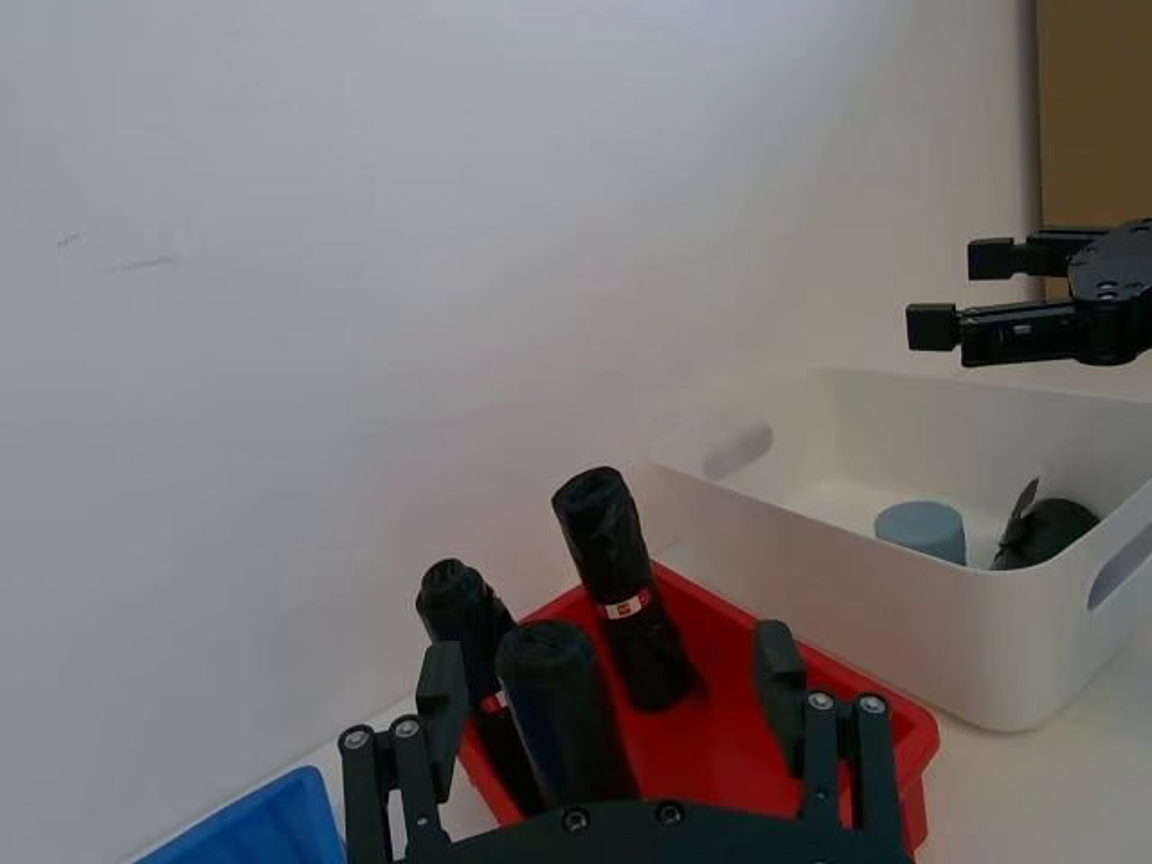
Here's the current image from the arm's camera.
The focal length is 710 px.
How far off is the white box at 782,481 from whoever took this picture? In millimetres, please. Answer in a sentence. The white box at 782,481 is at a depth of 626 millimetres.
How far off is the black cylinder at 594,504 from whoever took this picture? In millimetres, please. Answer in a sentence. The black cylinder at 594,504 is at a depth of 394 millimetres.
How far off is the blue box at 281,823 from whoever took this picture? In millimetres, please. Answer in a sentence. The blue box at 281,823 is at a depth of 387 millimetres.
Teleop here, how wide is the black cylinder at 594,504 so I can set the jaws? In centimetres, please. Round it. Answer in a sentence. A grasp on the black cylinder at 594,504 requires a jaw opening of about 4 centimetres.
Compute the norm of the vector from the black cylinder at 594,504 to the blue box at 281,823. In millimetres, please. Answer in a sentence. Measured point to point, the black cylinder at 594,504 and the blue box at 281,823 are 246 millimetres apart.
